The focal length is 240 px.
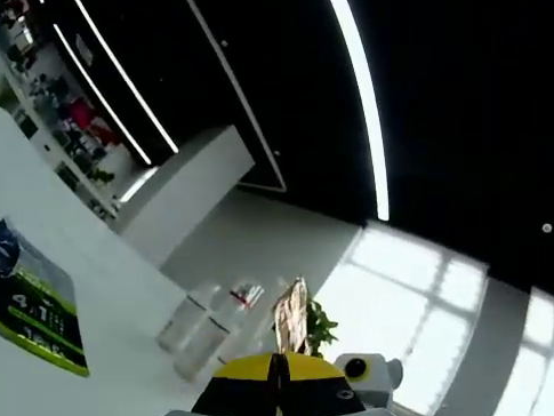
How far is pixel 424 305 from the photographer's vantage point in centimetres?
198.7

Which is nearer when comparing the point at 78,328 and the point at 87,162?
the point at 78,328

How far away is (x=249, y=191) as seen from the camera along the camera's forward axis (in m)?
4.065

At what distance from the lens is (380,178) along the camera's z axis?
2.150 m

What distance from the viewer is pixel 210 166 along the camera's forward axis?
286.2 centimetres

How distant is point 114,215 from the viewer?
2010 millimetres

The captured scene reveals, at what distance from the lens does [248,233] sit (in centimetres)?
335.6

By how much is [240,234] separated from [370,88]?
100.10 inches

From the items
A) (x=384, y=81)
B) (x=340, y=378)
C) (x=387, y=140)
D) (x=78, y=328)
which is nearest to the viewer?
(x=340, y=378)

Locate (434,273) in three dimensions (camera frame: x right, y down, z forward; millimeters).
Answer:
(1741, 659, 2184)

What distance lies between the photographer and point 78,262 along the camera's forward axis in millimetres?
262

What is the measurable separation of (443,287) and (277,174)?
2.574 m

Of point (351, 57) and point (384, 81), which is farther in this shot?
point (384, 81)

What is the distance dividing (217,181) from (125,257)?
2406 millimetres

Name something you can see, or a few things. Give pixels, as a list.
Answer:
- green leaflet [23, 298]

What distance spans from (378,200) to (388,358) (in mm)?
1571

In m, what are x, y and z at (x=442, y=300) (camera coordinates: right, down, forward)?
(1.730, 0.882, 1.945)

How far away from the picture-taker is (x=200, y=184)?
2.804 metres
